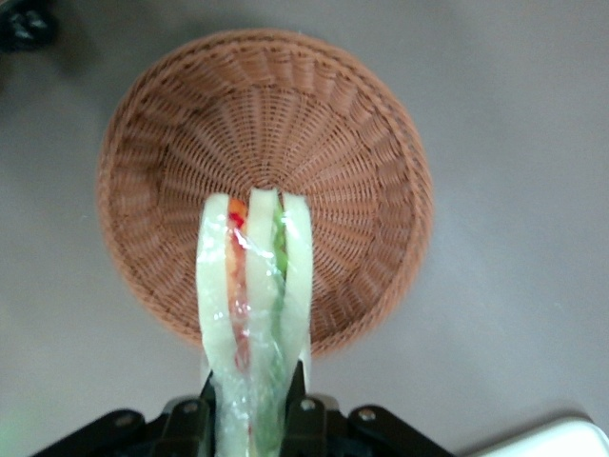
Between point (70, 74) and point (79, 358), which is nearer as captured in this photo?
point (70, 74)

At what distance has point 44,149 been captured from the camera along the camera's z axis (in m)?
0.372

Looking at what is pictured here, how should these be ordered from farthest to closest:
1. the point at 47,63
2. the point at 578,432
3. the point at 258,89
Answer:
the point at 578,432 → the point at 47,63 → the point at 258,89

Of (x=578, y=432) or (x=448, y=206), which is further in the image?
(x=578, y=432)

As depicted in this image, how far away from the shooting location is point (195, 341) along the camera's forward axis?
14.02 inches

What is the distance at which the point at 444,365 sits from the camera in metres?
0.402

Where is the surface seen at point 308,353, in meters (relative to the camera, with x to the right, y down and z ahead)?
(0.001, 0.048, 0.147)

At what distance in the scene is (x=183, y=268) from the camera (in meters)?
0.373

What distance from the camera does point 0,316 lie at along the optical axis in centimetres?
42.6

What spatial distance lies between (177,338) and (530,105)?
1.407ft

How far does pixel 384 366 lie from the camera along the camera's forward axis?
408 mm

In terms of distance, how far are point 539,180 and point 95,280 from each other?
468 millimetres

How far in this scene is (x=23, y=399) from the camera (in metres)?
0.454

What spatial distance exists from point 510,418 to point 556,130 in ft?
1.025

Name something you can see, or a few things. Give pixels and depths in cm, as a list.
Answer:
- brown table [513, 189]: 34.9 cm
- round reddish-brown woven wicker basket [362, 162]: 33.9 cm

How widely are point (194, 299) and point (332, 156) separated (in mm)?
195

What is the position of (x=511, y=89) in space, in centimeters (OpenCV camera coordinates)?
(18.3, -12.9, 32.8)

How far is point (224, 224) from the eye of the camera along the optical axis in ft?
0.445
